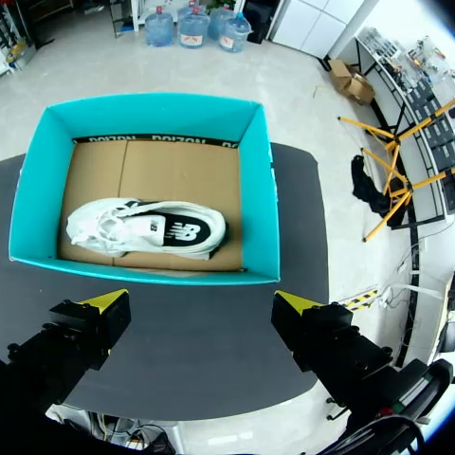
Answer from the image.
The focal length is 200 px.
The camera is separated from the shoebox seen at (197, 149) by 0.42 m.
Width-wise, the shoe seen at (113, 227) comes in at 0.08 m.
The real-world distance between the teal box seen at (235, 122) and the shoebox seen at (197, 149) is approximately 0.11 m.
